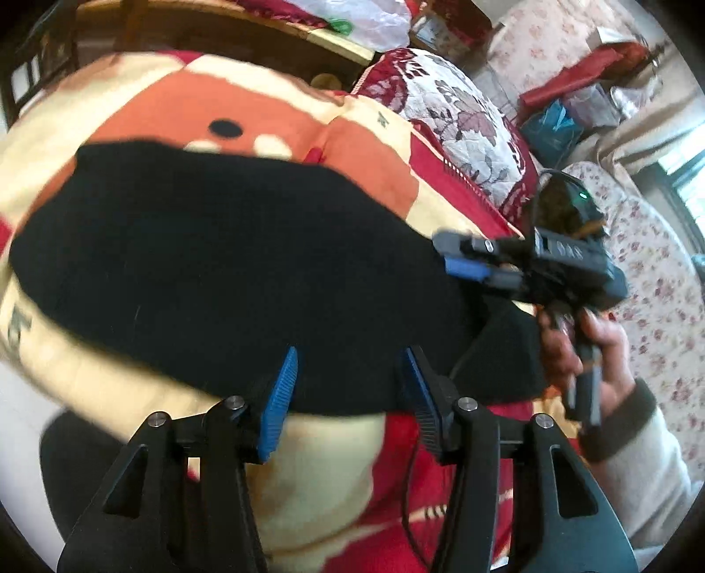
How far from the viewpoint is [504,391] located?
9.33 inches

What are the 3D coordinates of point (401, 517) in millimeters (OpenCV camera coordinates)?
(38, 166, 140)

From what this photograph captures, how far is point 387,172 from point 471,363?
195 mm

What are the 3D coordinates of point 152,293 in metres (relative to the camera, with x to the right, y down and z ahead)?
(-0.093, 0.003, 0.104)

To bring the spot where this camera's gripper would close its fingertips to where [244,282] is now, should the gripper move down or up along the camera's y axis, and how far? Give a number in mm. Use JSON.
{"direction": "up", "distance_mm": 37}

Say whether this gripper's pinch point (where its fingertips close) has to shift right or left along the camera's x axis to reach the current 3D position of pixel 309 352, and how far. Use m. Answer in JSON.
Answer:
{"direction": "left", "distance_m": 0.020}

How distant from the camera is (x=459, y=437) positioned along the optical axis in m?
0.065

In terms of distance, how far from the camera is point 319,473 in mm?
124

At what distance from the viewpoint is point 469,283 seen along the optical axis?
0.730 feet

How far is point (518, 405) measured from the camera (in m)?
0.268

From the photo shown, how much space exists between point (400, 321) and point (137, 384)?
6.29 inches

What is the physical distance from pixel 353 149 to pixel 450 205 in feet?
0.562

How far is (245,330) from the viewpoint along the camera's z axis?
4.77 inches

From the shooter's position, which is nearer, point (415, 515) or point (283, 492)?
point (283, 492)

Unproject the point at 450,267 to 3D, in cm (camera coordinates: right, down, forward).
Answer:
(7.9, -1.5, 20.2)

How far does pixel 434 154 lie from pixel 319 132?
23.5 cm

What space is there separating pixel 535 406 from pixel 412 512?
0.299 metres

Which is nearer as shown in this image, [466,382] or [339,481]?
[339,481]

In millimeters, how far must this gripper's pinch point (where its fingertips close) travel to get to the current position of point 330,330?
19

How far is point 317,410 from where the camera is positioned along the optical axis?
13.1 cm

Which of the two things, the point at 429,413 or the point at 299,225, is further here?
the point at 299,225

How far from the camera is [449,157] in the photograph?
1.446ft

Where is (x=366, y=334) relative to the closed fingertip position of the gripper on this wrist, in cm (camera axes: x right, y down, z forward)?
(1.0, -0.8, 2.2)

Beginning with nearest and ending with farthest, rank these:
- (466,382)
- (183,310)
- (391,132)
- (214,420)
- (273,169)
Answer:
(214,420), (183,310), (273,169), (466,382), (391,132)

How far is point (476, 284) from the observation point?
0.230 m

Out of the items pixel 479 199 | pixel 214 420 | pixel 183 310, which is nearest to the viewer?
pixel 214 420

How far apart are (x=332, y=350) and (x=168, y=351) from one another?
0.084m
